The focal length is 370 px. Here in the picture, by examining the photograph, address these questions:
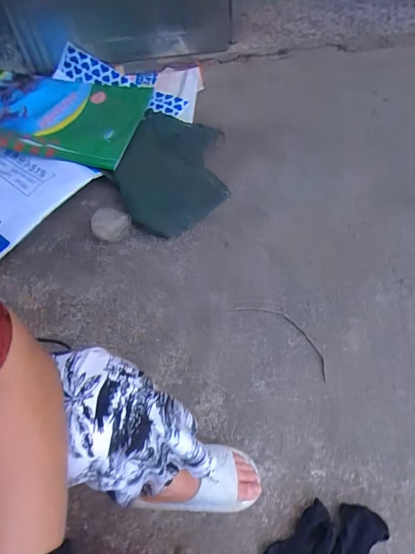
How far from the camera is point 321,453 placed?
685 millimetres

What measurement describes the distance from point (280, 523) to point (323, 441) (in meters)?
0.16

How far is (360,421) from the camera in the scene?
2.333ft

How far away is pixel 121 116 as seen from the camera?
1230 mm

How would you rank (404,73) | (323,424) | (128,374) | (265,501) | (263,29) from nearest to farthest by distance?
(128,374), (265,501), (323,424), (404,73), (263,29)

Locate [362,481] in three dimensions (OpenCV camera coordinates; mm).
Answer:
(280, 370, 661)

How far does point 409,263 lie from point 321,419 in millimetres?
446

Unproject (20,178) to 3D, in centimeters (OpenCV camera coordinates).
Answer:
(-52.8, -27.8, 103.2)

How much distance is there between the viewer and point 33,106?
1.22 meters

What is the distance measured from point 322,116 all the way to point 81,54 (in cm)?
87.2

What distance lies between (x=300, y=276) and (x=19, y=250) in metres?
0.72

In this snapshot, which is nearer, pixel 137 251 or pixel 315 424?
pixel 315 424

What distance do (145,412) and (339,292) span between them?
2.090 feet

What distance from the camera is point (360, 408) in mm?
721

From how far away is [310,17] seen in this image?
47.59 inches

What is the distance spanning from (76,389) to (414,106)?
1.20 meters

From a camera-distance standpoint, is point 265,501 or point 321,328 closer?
point 265,501

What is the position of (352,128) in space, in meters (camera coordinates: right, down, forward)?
(0.415, -0.424, 1.049)

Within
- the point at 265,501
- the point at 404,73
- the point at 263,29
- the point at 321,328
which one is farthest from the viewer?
the point at 263,29

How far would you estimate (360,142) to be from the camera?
1.03 metres

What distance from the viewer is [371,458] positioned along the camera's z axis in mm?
678

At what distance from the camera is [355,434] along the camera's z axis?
0.70 meters
